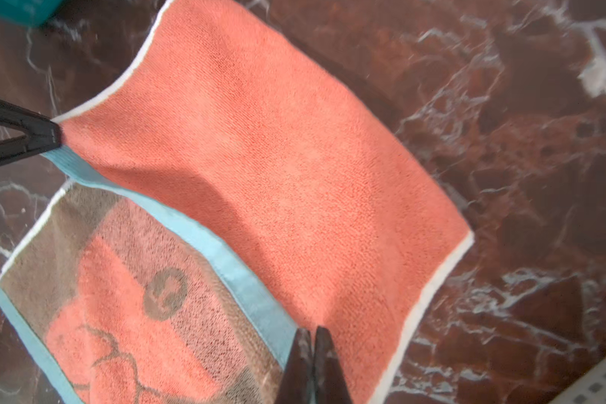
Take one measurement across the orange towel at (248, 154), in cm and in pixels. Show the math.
Real size: about 25.8 cm
Opposite edges: (139, 54), (422, 314)
Size in pixels = sqrt((422 - 139)^2 + (314 - 54)^2) = 384 px
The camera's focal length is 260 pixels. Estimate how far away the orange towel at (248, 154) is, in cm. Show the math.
Distance = focal length * real size / size in pixels = 260 * 25.8 / 384 = 17.5 cm
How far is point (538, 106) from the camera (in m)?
0.17
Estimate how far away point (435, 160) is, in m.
0.18
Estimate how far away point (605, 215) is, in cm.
16.4
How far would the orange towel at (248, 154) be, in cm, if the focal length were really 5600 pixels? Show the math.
Distance = focal length * real size / size in pixels = 5600 * 25.8 / 384 = 376.2 cm
